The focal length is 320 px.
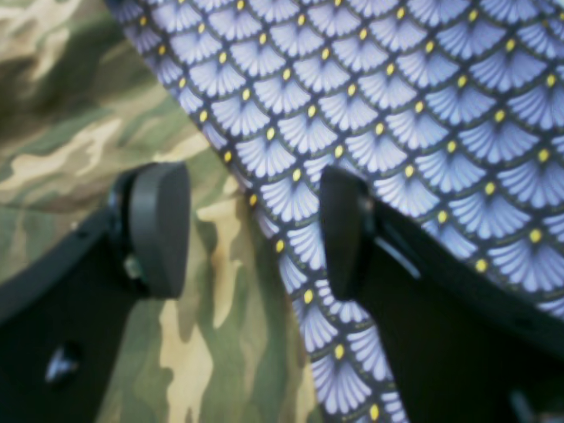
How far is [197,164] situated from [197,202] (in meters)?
0.022

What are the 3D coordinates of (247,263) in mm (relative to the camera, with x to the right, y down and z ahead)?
(-18, 26, 163)

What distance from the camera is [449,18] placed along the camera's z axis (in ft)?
0.691

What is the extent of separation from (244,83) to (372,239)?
142 millimetres

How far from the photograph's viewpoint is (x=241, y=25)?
19.9 cm

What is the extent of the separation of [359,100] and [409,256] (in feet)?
0.457

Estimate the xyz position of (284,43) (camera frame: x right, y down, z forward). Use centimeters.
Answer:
(0.1, -10.3, 19.8)

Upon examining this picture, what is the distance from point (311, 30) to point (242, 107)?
0.069m

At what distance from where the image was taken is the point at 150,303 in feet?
0.509

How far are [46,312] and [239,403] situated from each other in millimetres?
116

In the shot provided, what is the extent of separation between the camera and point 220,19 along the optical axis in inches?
7.83

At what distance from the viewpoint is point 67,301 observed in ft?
0.208

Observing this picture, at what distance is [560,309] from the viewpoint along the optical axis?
0.539 ft

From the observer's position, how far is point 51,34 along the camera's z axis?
0.588ft

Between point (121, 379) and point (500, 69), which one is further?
point (500, 69)

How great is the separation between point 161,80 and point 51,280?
0.520 ft

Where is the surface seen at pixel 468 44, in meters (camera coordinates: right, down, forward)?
(0.112, -0.101, 0.205)

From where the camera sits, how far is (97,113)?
177 millimetres

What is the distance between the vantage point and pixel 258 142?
0.596 ft
